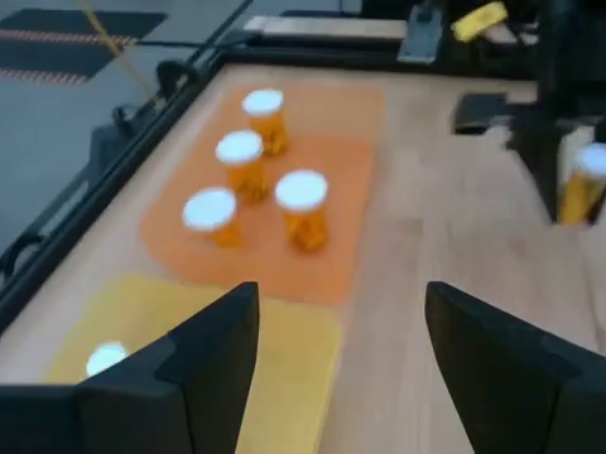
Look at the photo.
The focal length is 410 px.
**Does point (447, 378) or point (177, 204) sit farther from the camera?**
point (177, 204)

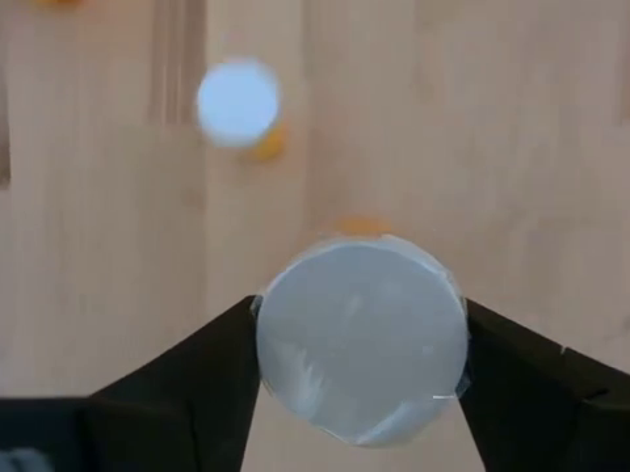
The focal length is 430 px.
**Does point (271, 345) or point (192, 316) sit farther from the camera?**
point (192, 316)

